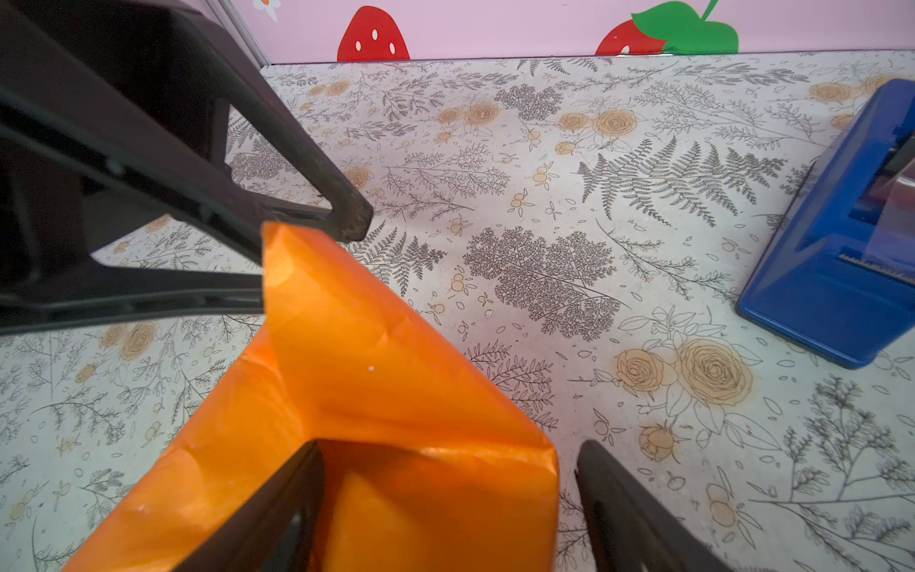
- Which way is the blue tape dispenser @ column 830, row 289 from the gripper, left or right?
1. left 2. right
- 2. right
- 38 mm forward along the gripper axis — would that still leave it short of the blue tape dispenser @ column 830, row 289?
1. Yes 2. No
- 1. Yes
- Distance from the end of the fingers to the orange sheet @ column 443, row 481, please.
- 14 mm.
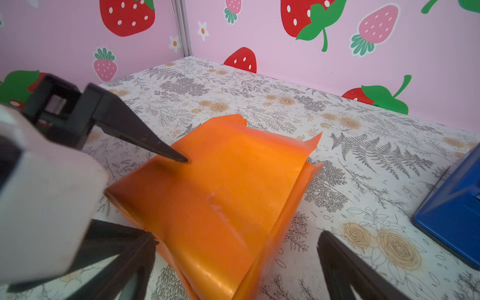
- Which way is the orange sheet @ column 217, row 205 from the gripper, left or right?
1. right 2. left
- 2. left
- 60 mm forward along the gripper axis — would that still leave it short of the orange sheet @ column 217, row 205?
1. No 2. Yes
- 1. No
